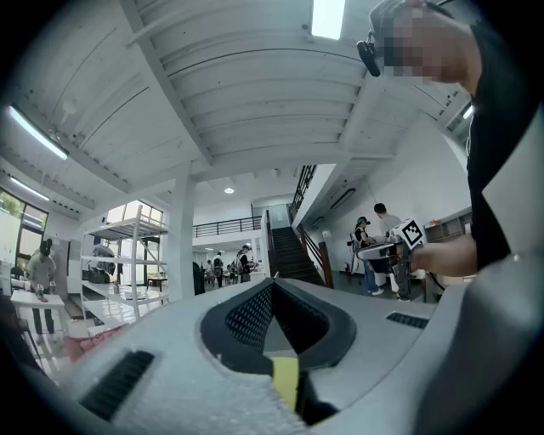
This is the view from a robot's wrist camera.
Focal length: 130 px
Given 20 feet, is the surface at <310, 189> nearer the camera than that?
yes
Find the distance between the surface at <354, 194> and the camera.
~10.8 feet
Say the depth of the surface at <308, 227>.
~17.7 feet
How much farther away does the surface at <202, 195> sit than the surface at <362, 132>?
~17.1 feet
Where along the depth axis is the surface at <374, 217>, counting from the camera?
~8.8 feet
